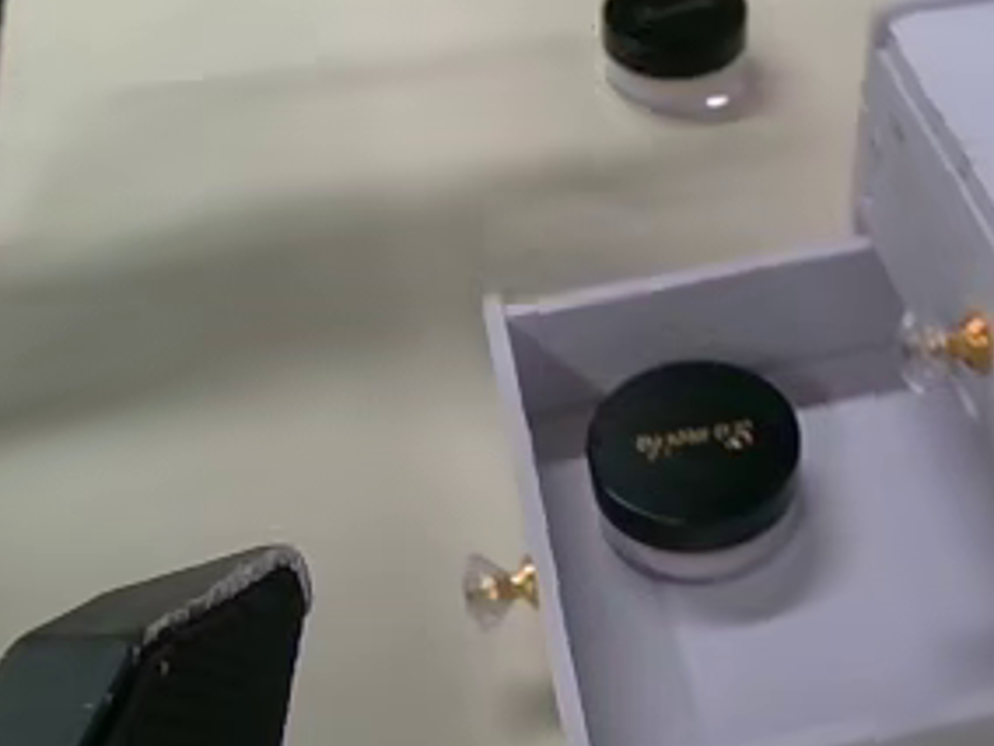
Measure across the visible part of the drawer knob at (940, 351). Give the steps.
Physical size ≈ 1.8 cm
Endpoints: (905, 354), (992, 349)
Apparent size = √((992 − 905)² + (354 − 349)²) = 87 px
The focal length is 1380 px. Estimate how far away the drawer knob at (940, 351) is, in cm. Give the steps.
Depth = focal length × physical size / apparent size = 1380 × 1.8 / 87 = 28.6 cm
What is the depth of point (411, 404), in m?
0.402
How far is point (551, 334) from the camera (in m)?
0.355
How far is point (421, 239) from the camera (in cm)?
44.8
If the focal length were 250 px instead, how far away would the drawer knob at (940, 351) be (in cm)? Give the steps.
Depth = focal length × physical size / apparent size = 250 × 1.8 / 87 = 5.2 cm
